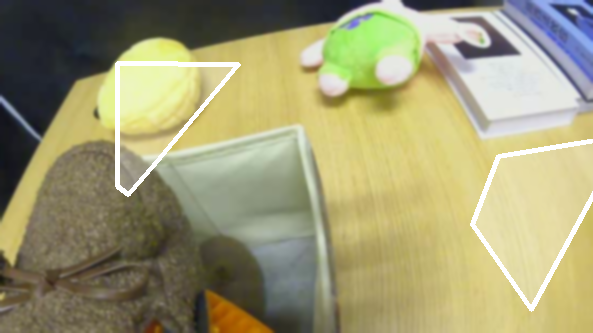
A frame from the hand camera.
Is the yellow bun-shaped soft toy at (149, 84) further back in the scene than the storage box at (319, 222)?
Yes

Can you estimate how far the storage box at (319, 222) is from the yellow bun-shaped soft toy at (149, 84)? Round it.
Estimated: 0.36 m.

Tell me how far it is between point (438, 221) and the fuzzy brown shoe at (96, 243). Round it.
~0.32 m

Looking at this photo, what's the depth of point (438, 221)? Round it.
The depth is 0.34 m.

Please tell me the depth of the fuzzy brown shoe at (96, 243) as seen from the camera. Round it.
That's 0.12 m.

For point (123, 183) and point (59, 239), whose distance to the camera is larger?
Point (123, 183) lies farther out.

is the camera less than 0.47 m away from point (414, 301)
Yes

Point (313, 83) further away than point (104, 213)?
Yes

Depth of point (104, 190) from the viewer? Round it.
0.13 m, roughly.

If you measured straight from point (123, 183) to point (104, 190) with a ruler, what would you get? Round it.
Around 0.01 m.

